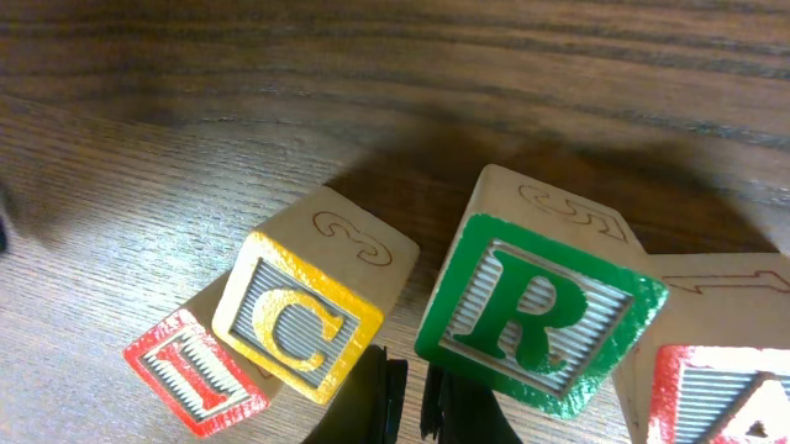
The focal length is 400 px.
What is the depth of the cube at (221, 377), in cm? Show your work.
Physical size ≈ 3.0 cm
Endpoints: (173, 312), (249, 415)
Apparent size = √((249 - 173)² + (415 - 312)²) = 128 px
Depth = focal length × physical size / apparent size = 400 × 3.0 / 128 = 9.4 cm
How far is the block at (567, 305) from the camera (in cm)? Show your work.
Physical size ≈ 3.0 cm
Endpoints: (449, 256), (639, 336)
Apparent size = √((639 - 449)² + (336 - 256)²) = 206 px
Depth = focal length × physical size / apparent size = 400 × 3.0 / 206 = 5.8 cm
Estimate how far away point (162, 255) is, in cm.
12.3
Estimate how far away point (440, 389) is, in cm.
7.5
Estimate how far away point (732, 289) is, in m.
0.068
